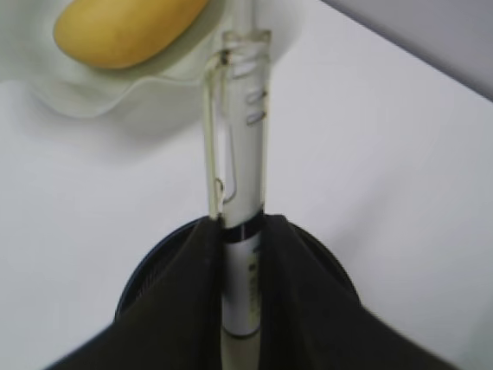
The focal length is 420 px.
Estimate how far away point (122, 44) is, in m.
0.248
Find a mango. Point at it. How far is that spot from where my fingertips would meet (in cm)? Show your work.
Where the fingertips would meet: at (243, 250), depth ≈ 12.1 cm
Mango: at (131, 12), depth ≈ 24.5 cm
Forward = object depth - fingertip depth = 24.5 - 12.1 = 12.4 cm
Right of the fingertips ≈ -6.5 cm
Down from the fingertips ≈ -11.0 cm
Distance = sqrt(forward^2 + right^2 + down^2) = sqrt(12.4^2 + (-6.5)^2 + (-11.0)^2) = 17.8 cm
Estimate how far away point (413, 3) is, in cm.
27.8
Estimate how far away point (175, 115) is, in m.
0.273
